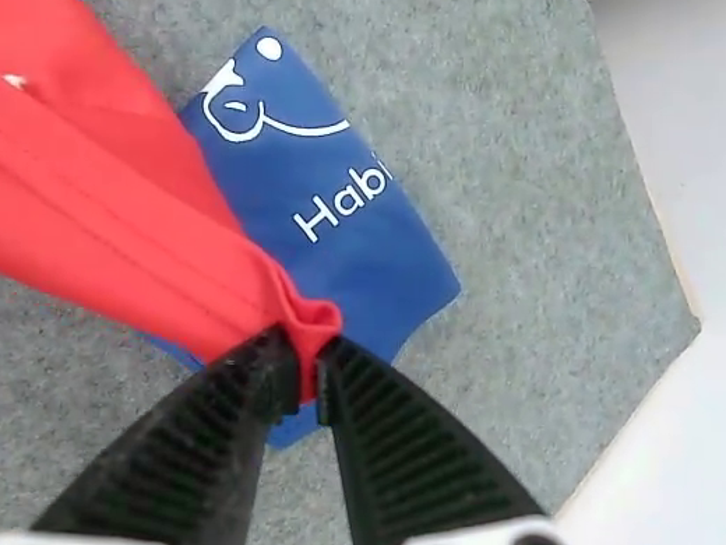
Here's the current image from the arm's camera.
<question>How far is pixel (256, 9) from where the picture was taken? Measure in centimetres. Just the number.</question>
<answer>29.2</answer>
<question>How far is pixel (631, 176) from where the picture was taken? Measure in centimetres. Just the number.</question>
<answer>46.3</answer>
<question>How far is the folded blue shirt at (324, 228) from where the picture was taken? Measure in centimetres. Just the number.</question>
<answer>31.4</answer>
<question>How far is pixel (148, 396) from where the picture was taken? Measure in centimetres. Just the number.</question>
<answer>30.2</answer>
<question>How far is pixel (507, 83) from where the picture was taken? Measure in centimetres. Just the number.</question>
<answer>38.3</answer>
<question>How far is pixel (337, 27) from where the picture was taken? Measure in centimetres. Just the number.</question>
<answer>31.7</answer>
